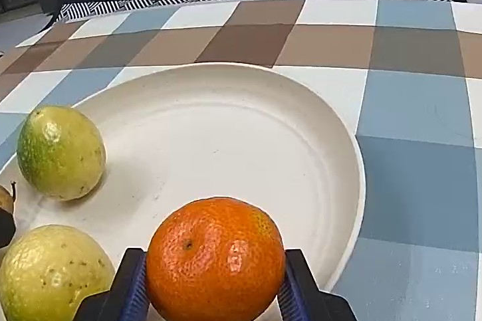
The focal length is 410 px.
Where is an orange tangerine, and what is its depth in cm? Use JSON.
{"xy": [215, 267], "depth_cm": 10.5}
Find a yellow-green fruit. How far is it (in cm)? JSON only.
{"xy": [52, 280], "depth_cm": 13.1}
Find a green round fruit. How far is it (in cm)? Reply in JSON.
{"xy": [60, 151], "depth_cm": 19.3}
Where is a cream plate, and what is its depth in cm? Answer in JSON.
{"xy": [248, 115], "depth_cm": 22.9}
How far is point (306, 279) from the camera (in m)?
0.103
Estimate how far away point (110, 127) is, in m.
0.254
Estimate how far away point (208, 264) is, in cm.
10.6
